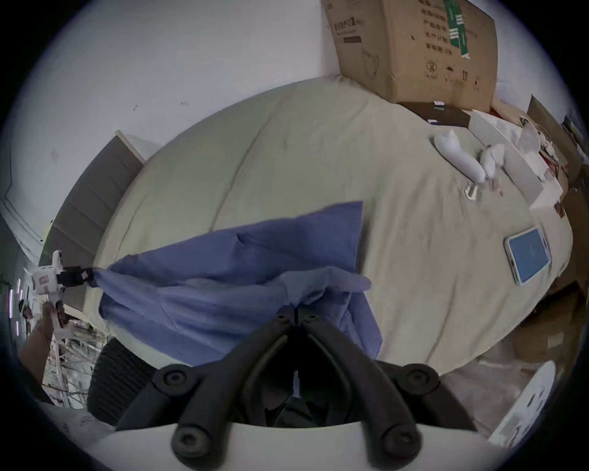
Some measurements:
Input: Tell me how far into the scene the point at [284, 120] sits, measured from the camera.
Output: The camera is 42.2 cm from the point at [284, 120].
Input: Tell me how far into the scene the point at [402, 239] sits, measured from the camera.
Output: The camera is 18.3 cm from the point at [402, 239].
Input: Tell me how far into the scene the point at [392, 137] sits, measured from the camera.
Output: The camera is 28.0 cm from the point at [392, 137].
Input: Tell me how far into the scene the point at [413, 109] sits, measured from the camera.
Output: The camera is 32.7 cm from the point at [413, 109].
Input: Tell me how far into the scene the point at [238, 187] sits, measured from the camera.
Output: The camera is 31.1 cm from the point at [238, 187].
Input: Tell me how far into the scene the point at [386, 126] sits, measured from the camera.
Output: The camera is 30.3 cm from the point at [386, 126].
